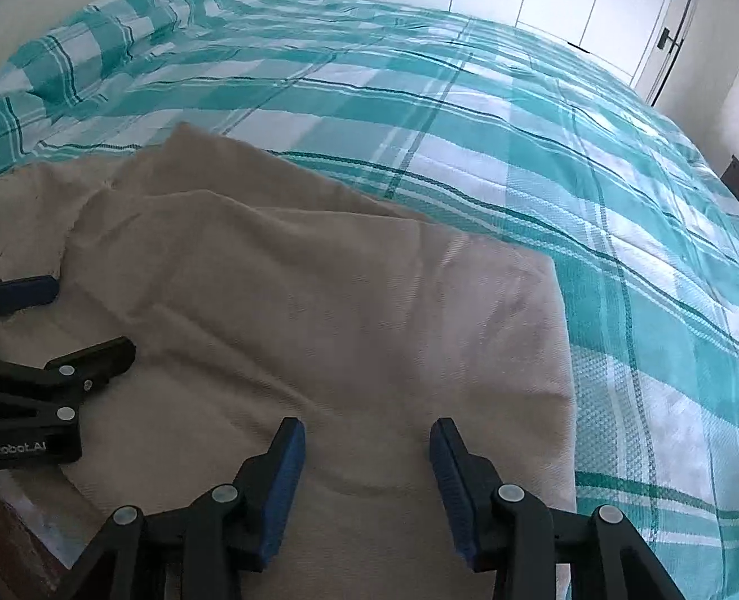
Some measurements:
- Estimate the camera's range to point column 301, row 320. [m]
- 0.139 m
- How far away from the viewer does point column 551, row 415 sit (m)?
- 0.118 m
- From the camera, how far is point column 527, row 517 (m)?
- 0.060 m
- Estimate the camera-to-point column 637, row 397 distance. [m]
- 0.141 m
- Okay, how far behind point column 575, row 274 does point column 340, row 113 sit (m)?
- 0.103 m
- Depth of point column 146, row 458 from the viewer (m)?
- 0.102 m
